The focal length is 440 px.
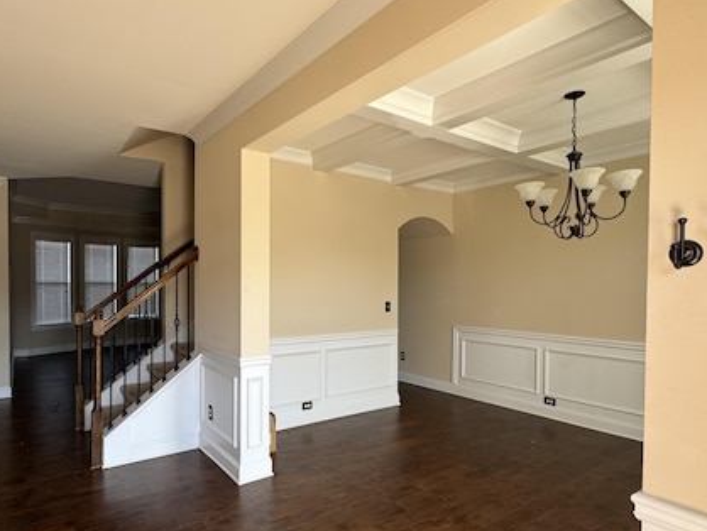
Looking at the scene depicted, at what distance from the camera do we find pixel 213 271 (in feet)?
11.4

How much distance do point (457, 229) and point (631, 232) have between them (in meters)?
1.95

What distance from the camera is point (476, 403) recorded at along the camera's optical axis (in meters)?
5.39

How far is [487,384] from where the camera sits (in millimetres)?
5437

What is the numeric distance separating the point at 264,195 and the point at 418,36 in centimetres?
170

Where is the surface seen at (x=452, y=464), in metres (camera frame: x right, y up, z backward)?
(0.77, -1.61, -3.53)

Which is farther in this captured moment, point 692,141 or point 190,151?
point 190,151

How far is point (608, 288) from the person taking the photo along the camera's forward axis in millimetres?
4557

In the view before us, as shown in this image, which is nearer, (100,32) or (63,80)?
(100,32)

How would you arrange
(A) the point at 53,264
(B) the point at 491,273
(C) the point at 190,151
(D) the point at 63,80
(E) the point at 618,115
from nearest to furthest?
(D) the point at 63,80 → (E) the point at 618,115 → (C) the point at 190,151 → (B) the point at 491,273 → (A) the point at 53,264

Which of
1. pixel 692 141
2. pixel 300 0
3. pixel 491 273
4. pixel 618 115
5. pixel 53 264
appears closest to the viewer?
pixel 692 141

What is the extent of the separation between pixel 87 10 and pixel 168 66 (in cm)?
58

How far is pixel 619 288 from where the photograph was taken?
4.47m

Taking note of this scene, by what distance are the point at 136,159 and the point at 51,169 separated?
3.97 feet

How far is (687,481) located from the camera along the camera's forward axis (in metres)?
1.08

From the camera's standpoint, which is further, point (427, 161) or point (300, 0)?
point (427, 161)

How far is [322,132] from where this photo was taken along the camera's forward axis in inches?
148

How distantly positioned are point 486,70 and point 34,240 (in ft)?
28.5

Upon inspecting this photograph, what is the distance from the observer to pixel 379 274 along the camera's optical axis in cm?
513

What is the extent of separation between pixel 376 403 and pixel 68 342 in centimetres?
697

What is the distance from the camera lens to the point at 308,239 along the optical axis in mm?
4547

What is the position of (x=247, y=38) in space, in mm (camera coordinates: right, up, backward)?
(-569, 1180, -2347)

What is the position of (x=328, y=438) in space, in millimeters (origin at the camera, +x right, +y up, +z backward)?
(-248, -1627, -4002)
